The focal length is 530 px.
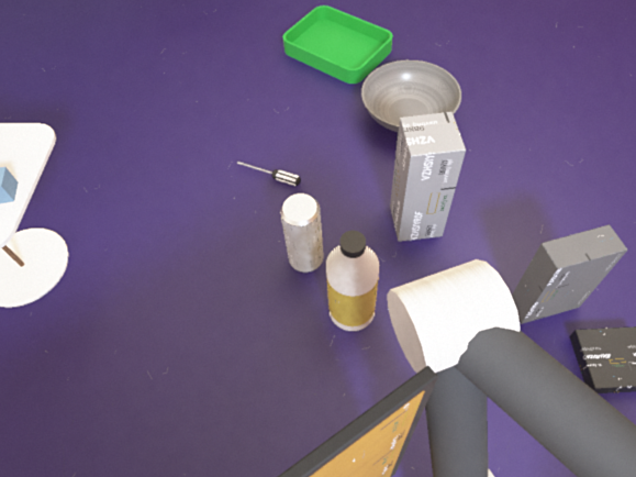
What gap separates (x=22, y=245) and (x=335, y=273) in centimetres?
53.5

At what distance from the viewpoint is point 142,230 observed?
2.791 feet

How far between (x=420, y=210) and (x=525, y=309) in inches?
7.52

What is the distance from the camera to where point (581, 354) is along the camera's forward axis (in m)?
0.693

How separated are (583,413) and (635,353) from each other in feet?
1.471

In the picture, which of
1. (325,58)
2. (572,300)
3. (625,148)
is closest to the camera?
(572,300)

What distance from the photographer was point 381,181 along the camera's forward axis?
34.67 inches

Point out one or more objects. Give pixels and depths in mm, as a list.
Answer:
- screwdriver [280,175]: 877 mm
- box [566,273]: 623 mm
- tray [337,44]: 1073 mm

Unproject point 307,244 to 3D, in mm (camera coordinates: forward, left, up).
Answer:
(726, 15, -8)

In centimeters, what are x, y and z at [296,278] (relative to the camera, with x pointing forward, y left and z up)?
(79.1, 3.3, -6.0)

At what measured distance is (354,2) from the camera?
115.2 centimetres

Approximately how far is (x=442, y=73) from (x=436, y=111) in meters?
0.072

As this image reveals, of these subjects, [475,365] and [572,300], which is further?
[572,300]

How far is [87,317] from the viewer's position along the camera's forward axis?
0.773 m

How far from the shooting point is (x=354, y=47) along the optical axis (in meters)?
1.065

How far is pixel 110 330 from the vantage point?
760 millimetres

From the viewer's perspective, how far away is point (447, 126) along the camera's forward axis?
671mm

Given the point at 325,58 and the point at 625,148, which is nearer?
the point at 625,148
